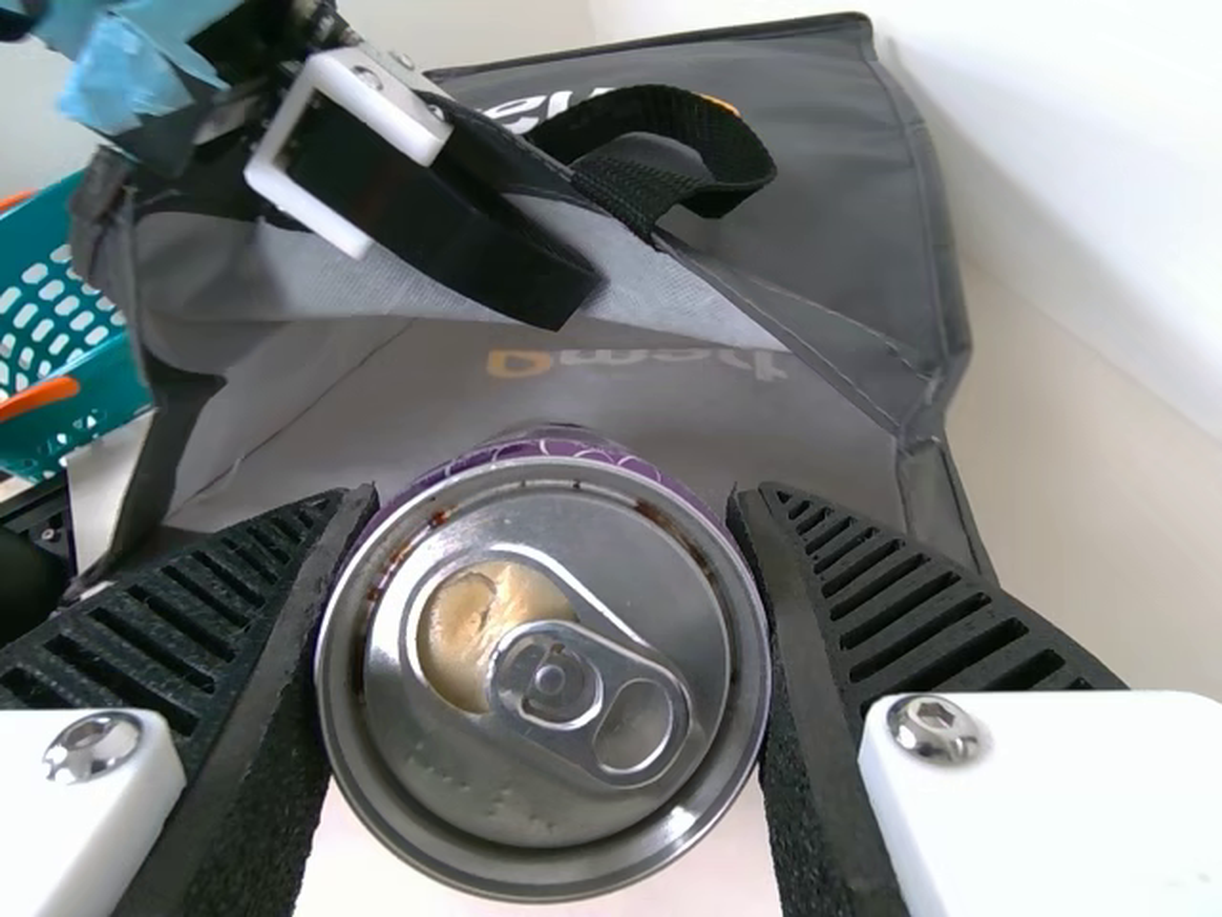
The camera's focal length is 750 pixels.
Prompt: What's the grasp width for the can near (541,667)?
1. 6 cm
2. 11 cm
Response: 1.

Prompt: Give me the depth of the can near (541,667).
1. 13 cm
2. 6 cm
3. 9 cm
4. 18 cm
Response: 3.

